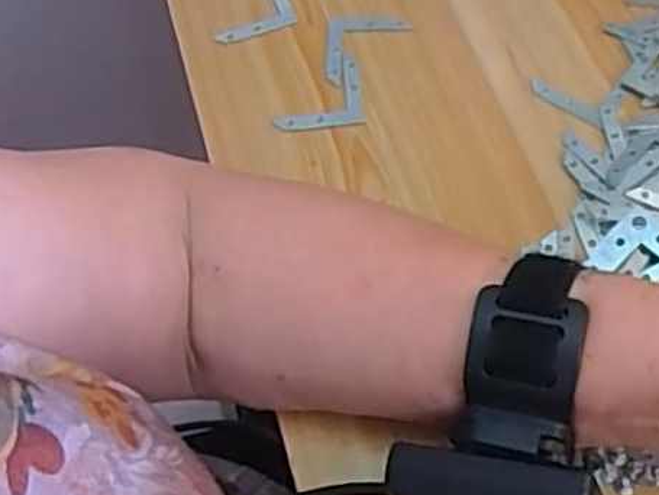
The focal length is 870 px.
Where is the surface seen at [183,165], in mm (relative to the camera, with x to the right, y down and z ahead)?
(-52, -31, 325)

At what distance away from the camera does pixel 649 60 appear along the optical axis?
404mm

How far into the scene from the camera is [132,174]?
312mm

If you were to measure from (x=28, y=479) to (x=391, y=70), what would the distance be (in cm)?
27.8

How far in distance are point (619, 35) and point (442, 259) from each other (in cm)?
20.0

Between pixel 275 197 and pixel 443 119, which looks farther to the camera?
pixel 443 119

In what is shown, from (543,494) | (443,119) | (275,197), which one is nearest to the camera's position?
(543,494)

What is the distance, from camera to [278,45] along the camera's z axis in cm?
44.2

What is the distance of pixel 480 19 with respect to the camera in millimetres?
430

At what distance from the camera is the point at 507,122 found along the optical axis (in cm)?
40.0

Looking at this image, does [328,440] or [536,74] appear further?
[536,74]

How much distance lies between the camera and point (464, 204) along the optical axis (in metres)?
0.38

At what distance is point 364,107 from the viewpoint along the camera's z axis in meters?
0.41

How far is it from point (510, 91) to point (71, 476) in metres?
0.28

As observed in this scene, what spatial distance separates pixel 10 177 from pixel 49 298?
0.04 meters

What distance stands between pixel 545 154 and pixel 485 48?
67 mm

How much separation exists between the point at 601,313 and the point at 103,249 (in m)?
0.16

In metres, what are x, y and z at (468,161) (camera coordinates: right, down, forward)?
(0.065, -0.040, 0.392)

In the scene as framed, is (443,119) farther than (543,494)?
Yes

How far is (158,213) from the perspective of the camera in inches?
11.92

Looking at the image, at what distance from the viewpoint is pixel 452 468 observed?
0.926ft

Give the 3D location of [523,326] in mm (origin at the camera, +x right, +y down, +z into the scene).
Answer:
(61, 24, 268)

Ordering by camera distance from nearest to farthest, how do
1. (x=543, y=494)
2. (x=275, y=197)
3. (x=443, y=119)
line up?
1. (x=543, y=494)
2. (x=275, y=197)
3. (x=443, y=119)
